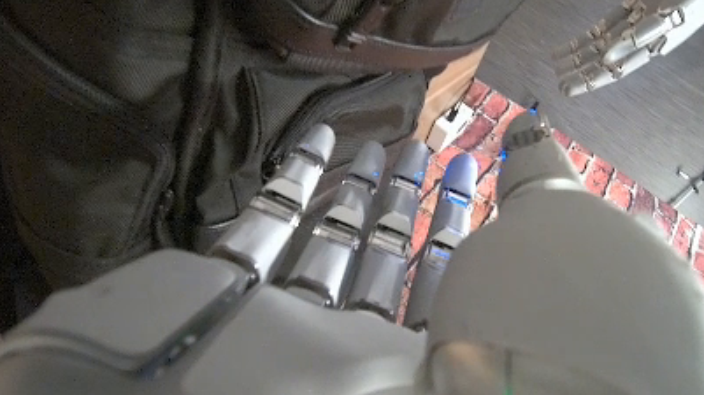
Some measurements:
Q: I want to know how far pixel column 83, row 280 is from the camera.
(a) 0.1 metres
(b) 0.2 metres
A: b
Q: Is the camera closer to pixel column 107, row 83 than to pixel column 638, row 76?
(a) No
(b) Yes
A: b
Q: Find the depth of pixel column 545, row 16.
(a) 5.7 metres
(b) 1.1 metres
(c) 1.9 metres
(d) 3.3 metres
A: c
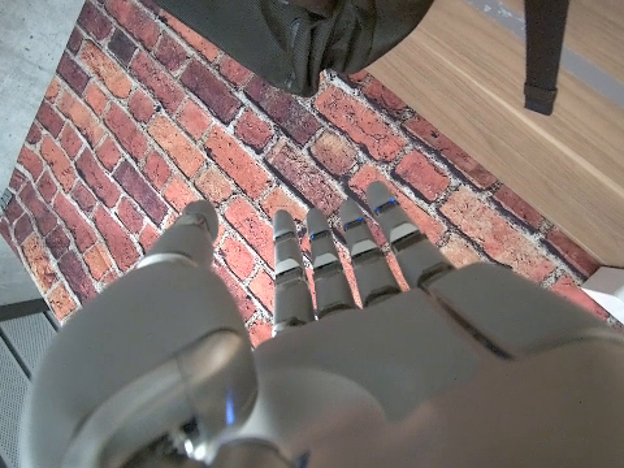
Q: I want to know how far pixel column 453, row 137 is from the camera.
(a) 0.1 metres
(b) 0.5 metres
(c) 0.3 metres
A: b
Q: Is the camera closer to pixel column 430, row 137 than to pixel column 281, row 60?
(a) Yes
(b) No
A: b
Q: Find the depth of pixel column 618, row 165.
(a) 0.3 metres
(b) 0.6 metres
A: a
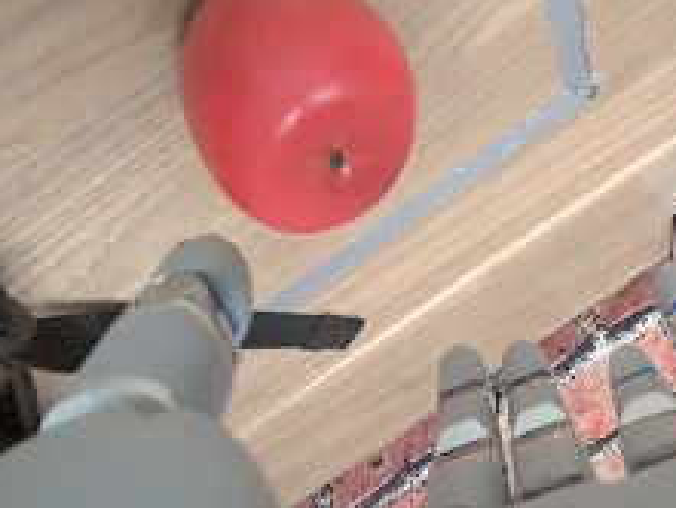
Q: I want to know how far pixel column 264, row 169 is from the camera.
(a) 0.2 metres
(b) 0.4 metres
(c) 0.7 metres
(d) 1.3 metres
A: a
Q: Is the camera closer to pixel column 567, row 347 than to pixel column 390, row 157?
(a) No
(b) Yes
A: a
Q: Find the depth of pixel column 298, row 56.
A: 0.2 metres.
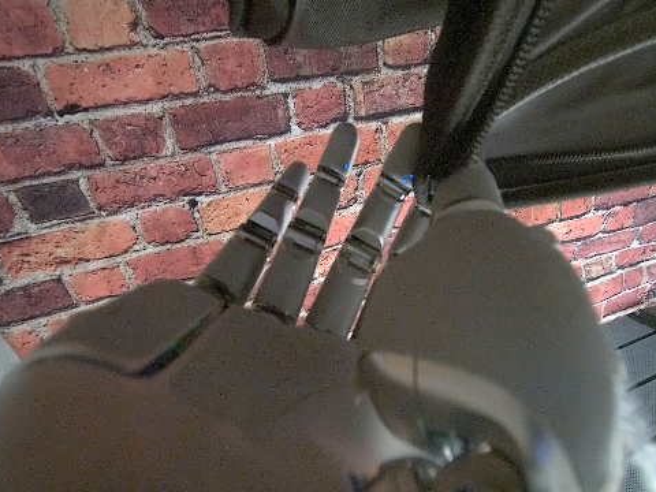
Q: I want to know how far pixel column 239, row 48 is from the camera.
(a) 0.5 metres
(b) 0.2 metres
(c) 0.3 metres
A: a
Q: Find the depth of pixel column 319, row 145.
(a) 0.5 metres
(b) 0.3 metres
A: a
